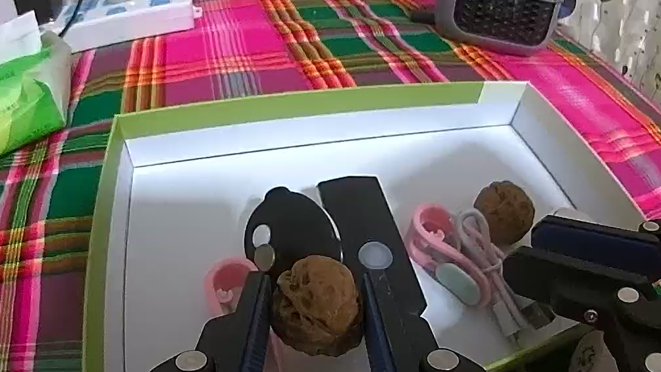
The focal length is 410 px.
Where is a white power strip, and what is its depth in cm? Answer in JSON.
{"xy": [162, 9], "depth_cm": 31.5}
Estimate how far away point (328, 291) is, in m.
0.104
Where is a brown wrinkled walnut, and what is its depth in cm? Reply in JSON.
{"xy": [316, 312], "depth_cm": 10.2}
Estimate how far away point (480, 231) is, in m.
0.162
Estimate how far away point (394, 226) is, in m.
0.160
